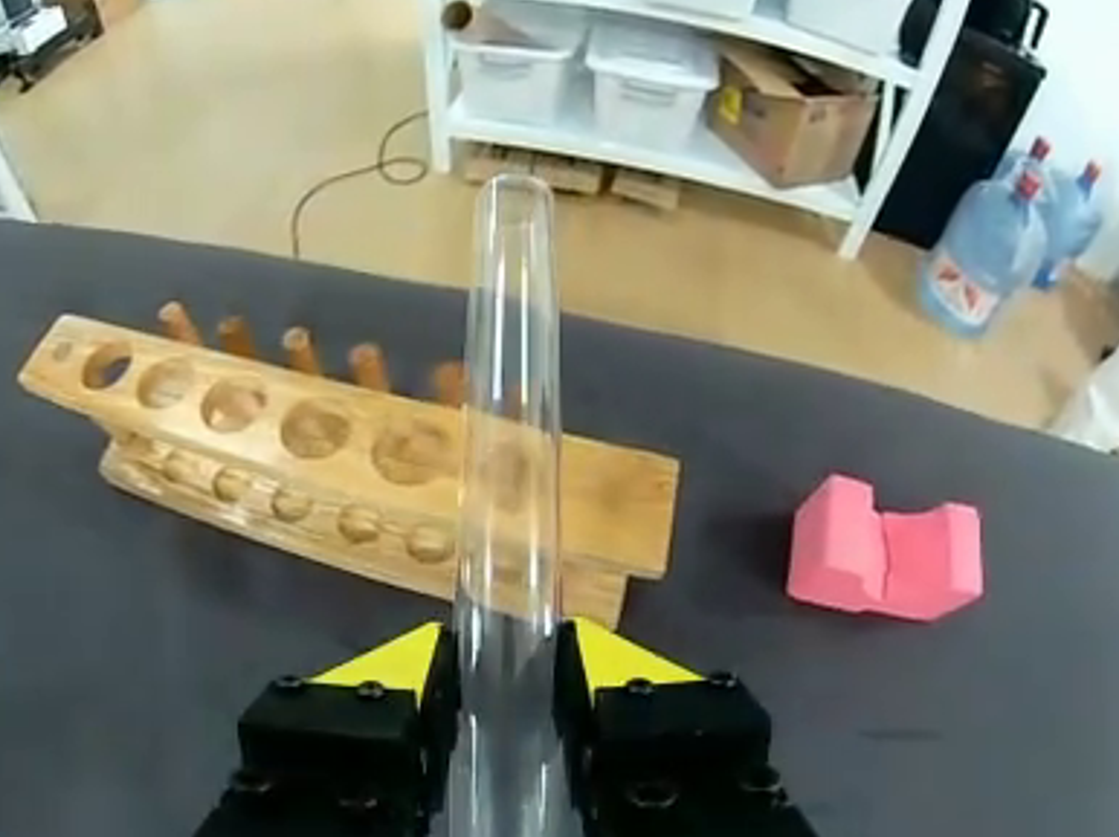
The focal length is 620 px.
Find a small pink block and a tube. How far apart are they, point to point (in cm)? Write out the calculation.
Small pink block: at (862, 557), depth: about 20.7 cm
Tube: at (508, 760), depth: about 10.1 cm
Difference in the image plane: about 13.4 cm
Depth difference = 20.7 - 10.1 = 10.6 cm
Straight-line distance = sqrt(difference in the image plane^2 + depth difference^2) = sqrt(13.4^2 + 10.6^2) = 17.1 cm
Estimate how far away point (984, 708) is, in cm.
20.0
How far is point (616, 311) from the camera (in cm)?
133.5
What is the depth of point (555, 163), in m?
1.539
